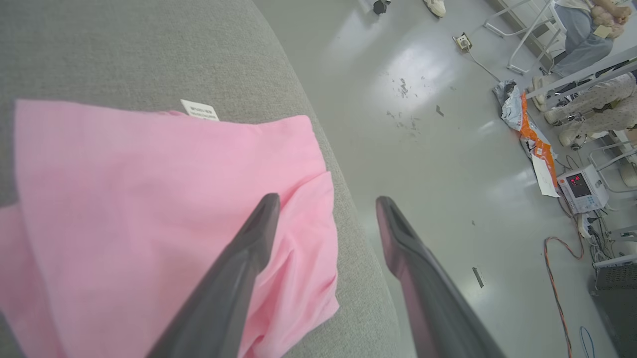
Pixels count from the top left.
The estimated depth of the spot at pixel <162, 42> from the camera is 20.4 centimeters.
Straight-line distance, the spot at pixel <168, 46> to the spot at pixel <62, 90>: 8.5 centimeters.
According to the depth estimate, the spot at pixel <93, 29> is 17.8 centimeters from the camera.
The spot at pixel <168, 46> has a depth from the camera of 20.5 centimeters.
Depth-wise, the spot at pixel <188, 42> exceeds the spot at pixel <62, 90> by 6.5 centimeters.
